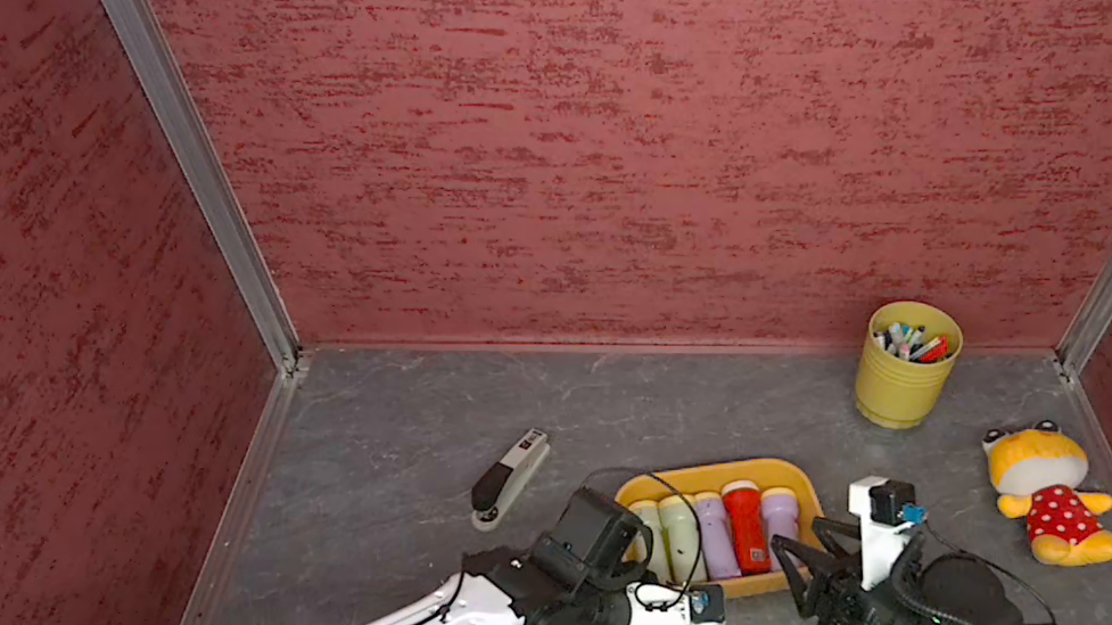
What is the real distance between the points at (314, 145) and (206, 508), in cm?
47.8
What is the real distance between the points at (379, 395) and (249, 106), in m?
0.403
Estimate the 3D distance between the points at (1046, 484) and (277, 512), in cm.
96.9
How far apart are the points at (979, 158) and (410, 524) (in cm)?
84.6
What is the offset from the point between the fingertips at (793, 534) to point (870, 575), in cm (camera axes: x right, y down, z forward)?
5.3, 2.6, -7.8
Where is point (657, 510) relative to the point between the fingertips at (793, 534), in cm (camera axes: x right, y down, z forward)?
-13.0, -0.3, 19.9
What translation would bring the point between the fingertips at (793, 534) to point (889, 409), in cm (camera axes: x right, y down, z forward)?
18.3, -12.9, 30.3
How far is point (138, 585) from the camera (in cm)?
91.9
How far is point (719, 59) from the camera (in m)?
0.913
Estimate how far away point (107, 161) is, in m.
0.858
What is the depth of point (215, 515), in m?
1.096
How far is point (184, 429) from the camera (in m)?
1.005
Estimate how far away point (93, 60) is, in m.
0.838
